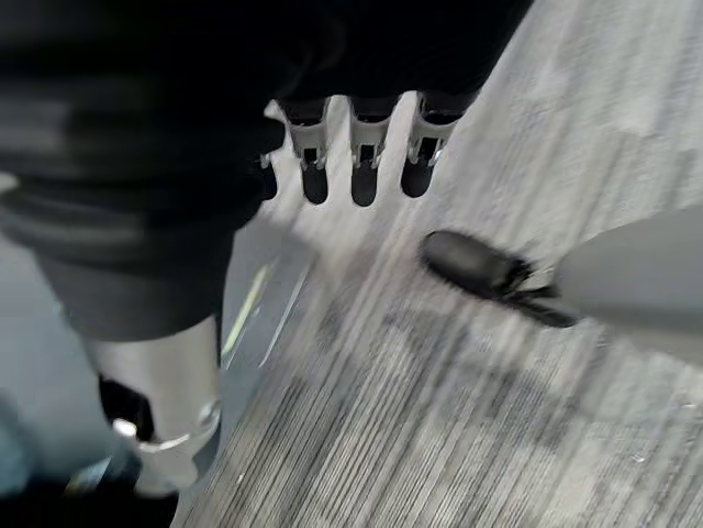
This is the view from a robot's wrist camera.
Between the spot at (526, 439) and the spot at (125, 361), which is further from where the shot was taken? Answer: The farther one is the spot at (526, 439).
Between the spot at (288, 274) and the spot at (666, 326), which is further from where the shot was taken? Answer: The farther one is the spot at (288, 274).
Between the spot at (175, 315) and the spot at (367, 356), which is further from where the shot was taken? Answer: The farther one is the spot at (367, 356).
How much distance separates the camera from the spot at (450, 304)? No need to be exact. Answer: Approximately 49 centimetres.
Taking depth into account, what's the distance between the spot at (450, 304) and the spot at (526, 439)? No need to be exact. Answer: Looks like 20 centimetres.
